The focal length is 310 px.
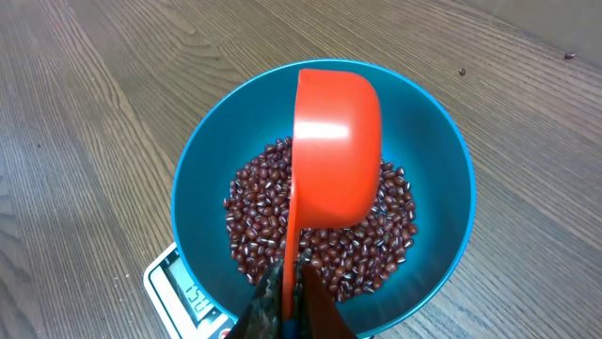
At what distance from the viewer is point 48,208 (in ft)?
1.043

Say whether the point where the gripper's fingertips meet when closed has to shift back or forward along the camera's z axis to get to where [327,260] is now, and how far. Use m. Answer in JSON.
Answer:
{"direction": "forward", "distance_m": 0.095}

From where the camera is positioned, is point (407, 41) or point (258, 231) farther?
point (407, 41)

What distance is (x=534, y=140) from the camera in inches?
10.34

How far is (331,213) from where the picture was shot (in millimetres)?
102

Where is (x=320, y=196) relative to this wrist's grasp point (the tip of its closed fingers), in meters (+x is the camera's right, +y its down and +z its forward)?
(0.007, -0.026, 0.004)

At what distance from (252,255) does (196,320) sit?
82 mm

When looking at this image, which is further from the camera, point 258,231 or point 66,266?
point 66,266

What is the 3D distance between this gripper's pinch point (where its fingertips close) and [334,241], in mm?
104

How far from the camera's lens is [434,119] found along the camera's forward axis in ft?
0.581

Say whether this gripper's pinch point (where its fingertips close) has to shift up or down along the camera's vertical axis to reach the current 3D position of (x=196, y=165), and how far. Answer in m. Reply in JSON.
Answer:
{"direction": "up", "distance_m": 0.037}

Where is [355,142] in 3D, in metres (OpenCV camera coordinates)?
(0.018, -0.008, 0.098)

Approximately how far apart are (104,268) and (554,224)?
37.8cm

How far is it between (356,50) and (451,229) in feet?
0.818

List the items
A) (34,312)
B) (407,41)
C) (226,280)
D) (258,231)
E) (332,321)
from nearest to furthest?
(332,321)
(226,280)
(258,231)
(34,312)
(407,41)

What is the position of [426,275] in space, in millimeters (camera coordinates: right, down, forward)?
(66, 56, 157)

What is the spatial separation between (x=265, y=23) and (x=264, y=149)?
22.5cm

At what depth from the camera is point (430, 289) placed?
13.7 centimetres

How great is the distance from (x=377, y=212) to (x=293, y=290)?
144 mm

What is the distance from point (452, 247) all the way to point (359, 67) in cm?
12.1

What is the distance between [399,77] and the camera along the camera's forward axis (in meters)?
0.187

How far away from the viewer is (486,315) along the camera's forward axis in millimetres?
212

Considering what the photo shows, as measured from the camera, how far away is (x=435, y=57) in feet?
1.054

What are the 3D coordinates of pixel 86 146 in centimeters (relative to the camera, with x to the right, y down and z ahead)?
(-24.4, -2.5, 34.7)

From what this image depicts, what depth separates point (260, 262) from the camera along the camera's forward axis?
0.629ft

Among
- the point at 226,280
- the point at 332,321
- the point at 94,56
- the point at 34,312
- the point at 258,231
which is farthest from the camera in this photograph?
the point at 94,56

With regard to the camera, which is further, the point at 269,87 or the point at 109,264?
the point at 109,264
